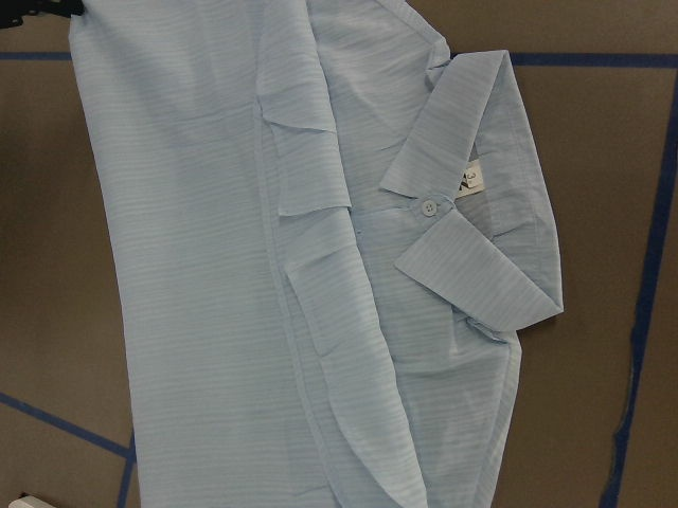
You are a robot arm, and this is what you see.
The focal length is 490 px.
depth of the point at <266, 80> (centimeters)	40.6
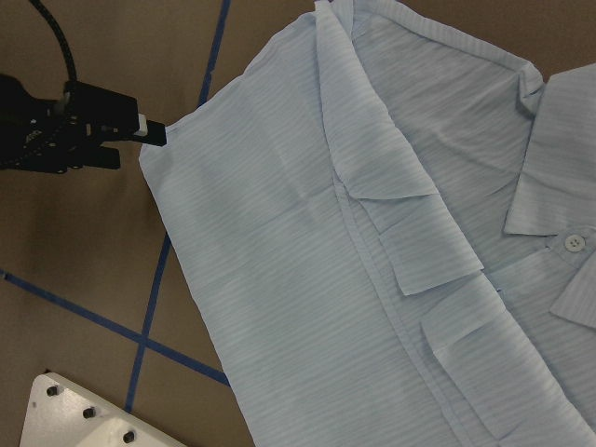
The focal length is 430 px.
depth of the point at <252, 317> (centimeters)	40.1
